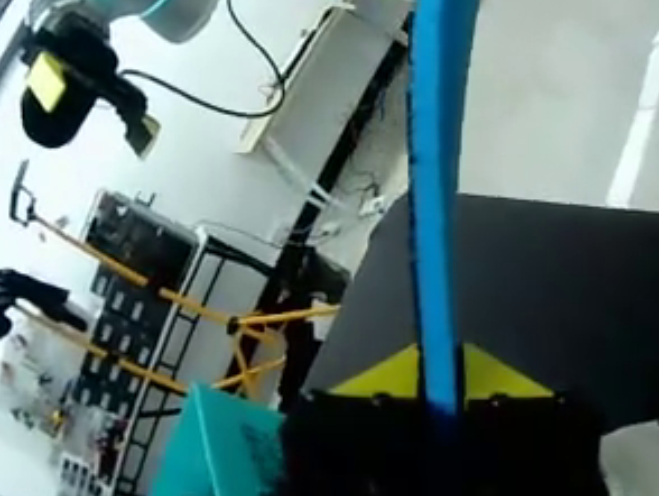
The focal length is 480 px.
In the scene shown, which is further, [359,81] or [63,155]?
[359,81]

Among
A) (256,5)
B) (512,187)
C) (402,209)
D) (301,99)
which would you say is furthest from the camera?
(301,99)

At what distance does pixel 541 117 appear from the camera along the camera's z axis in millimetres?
1684

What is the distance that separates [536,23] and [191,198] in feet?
7.673

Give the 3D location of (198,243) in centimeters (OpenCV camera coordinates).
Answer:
(-77.5, -1.0, 271.2)

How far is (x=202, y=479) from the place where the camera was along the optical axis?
0.700 meters

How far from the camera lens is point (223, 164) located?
307.1 centimetres

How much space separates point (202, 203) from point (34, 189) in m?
1.212

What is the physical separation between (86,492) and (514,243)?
3.738m

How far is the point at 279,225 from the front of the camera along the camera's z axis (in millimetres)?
3312

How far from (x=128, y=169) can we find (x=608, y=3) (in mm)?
2867

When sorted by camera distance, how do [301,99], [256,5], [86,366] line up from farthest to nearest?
[301,99] → [256,5] → [86,366]

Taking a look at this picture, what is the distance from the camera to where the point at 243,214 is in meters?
3.195

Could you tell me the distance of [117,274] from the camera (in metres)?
2.652

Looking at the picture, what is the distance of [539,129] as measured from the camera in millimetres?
1667

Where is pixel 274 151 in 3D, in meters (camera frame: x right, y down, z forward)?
(-0.363, -0.606, 2.990)

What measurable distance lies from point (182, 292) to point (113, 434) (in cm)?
127.2

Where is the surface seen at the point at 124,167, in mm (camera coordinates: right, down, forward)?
(-1364, -471, 2863)

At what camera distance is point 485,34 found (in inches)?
93.81

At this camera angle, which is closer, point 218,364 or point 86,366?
point 86,366

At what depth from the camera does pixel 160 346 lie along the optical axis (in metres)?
2.775

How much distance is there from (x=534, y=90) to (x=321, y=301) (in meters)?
1.544

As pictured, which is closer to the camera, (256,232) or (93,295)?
(93,295)
